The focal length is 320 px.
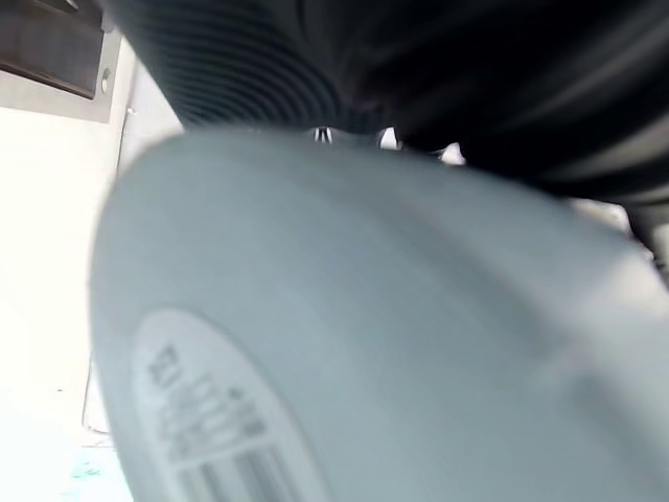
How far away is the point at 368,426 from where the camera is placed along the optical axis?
67mm

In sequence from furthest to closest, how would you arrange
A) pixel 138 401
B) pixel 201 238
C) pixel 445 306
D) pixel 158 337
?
pixel 138 401
pixel 158 337
pixel 201 238
pixel 445 306

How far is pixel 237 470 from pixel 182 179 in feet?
0.247

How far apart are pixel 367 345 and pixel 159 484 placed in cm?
13.8

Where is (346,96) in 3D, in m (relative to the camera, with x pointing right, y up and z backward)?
(0.000, 0.033, -0.064)

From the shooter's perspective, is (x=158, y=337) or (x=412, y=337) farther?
(x=158, y=337)

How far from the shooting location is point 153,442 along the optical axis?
0.148 metres

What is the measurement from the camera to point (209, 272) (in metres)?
0.083

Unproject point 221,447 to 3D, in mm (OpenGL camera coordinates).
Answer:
(-35, -52, -87)

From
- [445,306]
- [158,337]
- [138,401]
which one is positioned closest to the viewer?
[445,306]

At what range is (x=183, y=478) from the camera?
12.1cm

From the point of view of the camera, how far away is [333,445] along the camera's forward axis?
6.9 cm

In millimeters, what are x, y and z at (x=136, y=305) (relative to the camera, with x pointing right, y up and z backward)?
(-73, -16, -109)

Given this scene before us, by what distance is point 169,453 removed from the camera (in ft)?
0.405

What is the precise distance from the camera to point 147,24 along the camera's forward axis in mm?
63

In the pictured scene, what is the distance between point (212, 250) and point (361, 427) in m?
0.054

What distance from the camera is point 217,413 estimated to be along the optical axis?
83 millimetres

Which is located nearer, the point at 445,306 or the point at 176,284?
the point at 445,306

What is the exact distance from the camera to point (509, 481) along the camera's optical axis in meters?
0.056

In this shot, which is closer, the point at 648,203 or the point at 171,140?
the point at 648,203

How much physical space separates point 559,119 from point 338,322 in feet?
0.177

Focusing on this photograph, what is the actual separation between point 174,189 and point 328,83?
0.047 m

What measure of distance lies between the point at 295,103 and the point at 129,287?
3.42 inches
